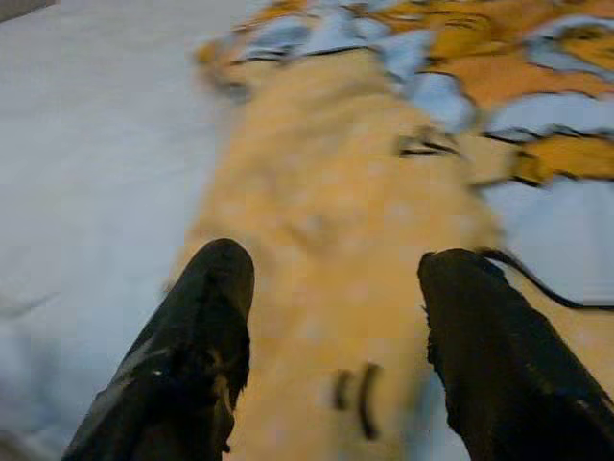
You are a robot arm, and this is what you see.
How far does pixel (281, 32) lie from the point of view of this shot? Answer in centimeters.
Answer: 38.7cm
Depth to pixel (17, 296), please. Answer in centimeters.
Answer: 30.5cm
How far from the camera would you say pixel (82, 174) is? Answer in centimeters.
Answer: 39.3cm
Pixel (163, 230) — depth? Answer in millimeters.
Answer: 315mm
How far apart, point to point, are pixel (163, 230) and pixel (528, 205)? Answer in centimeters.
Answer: 26.9cm
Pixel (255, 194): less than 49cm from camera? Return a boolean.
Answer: true
